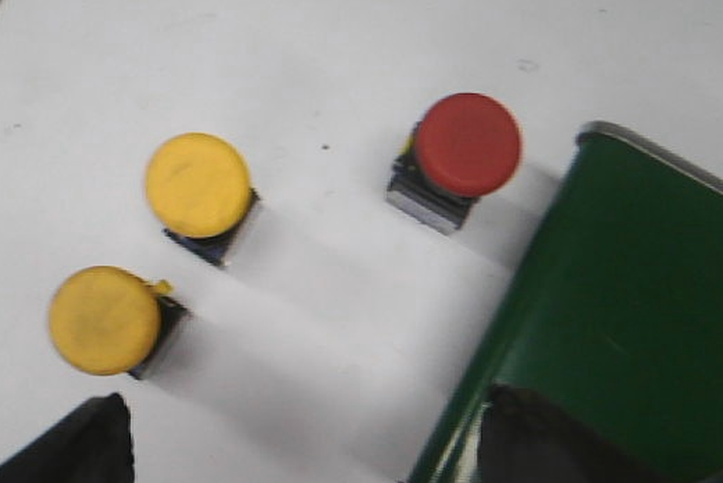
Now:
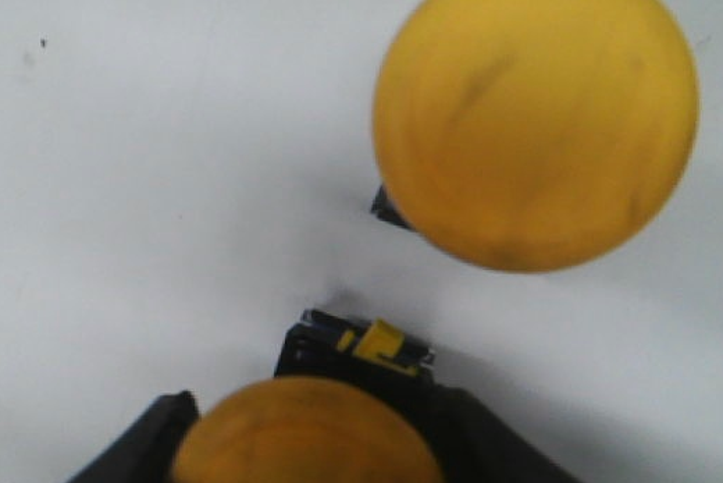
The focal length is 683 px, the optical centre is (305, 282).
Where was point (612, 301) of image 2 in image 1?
[275, 301]
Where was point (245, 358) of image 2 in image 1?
hidden
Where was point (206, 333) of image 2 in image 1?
hidden
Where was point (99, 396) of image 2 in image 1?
[4, 306]
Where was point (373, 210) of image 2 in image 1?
[165, 230]
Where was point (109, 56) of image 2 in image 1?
[55, 138]
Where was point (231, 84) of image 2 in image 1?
[114, 163]
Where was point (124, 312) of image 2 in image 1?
[30, 264]
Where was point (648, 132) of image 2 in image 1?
[231, 196]
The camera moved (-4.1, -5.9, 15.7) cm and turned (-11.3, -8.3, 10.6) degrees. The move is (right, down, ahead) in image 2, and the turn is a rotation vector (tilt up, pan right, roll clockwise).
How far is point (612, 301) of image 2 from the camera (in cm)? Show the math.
Same point in image 1: (275, 301)
Lens distortion: small
Without the rotation = (275, 301) rotated by (11.3, 8.3, -10.6) degrees = (366, 162)
Parallax in x = 366 − 612 = -246 px
Pixels from centre = 366 − 305 = 61 px
Depth = (focal length × move right − pixels from centre × move ahead) ÷ parallax = (683 × (-4.1) − 61 × 15.7) ÷ (-246) = (-2800.3 − 957.7) ÷ (-246) = -3758 ÷ (-246) = 15.3 cm
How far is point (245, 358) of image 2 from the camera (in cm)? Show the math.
Same point in image 1: hidden, so can't triangulate
Depth by eye ≈ 16.3 cm
